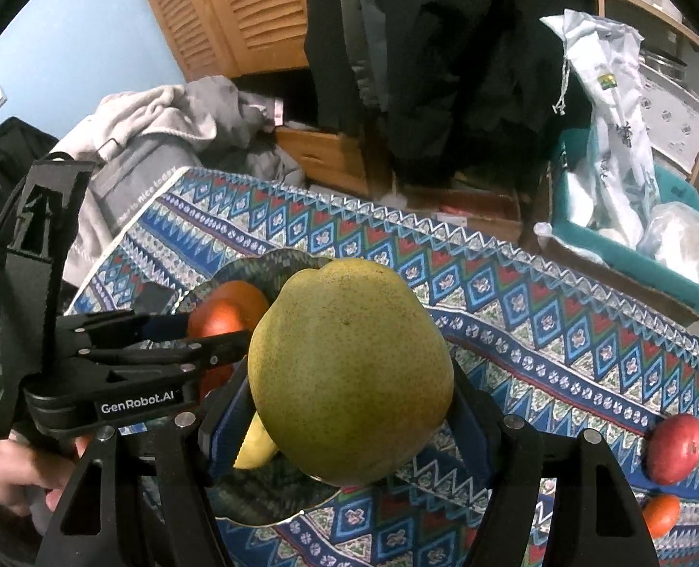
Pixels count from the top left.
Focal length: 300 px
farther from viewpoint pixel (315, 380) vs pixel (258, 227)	Pixel (258, 227)
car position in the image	Not in view
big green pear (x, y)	(352, 369)
